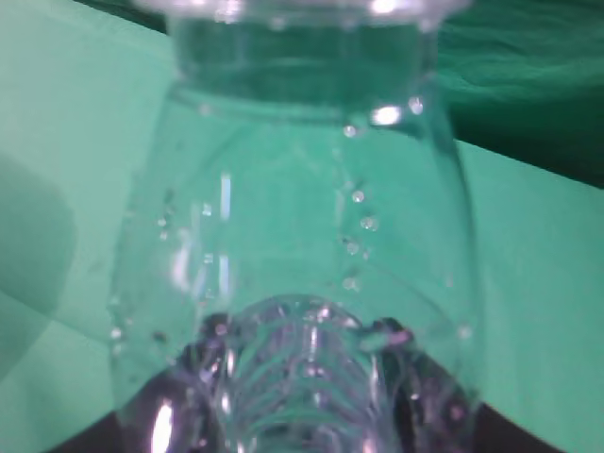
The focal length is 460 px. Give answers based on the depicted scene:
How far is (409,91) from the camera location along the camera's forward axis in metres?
0.488

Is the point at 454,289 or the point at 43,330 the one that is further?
the point at 454,289

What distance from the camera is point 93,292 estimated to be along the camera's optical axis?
0.334 m

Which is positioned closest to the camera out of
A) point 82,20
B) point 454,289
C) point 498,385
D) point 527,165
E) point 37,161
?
point 498,385

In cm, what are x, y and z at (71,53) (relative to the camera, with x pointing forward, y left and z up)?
(54.5, 27.1, 18.3)

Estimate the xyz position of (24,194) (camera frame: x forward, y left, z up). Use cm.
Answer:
(39.2, 23.5, 1.3)

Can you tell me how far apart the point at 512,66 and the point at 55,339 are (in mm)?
453

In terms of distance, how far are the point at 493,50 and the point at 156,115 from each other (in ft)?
1.121

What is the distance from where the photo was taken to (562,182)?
1.495 ft

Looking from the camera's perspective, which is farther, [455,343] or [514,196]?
[514,196]

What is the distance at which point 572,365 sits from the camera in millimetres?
323

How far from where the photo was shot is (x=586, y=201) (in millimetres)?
439

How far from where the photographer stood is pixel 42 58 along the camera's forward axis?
534mm

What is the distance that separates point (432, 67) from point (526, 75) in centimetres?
9.0

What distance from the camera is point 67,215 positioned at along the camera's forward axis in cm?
37.9

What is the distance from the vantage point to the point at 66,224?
0.374 metres

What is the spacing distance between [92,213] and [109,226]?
0.79 inches

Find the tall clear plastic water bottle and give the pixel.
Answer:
(303, 236)
